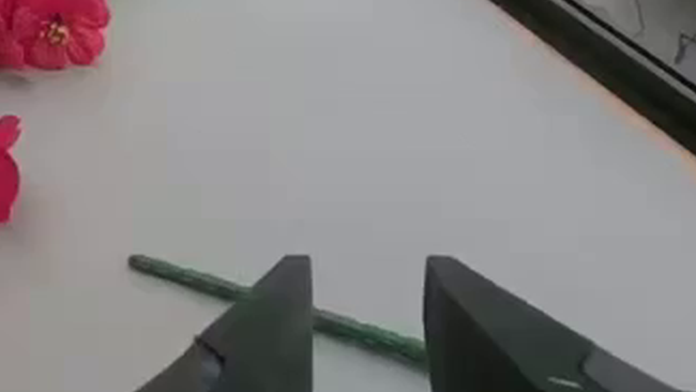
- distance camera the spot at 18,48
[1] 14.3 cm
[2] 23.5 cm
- [2] 23.5 cm
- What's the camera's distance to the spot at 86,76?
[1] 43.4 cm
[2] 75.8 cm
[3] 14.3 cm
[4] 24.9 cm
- [4] 24.9 cm
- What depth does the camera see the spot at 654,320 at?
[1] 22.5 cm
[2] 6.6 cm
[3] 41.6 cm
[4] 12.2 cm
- [1] 22.5 cm
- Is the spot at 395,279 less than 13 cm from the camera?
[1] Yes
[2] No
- [2] No
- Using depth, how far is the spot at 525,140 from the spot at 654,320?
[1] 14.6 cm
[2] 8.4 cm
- [2] 8.4 cm
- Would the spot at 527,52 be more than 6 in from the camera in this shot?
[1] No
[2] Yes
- [2] Yes
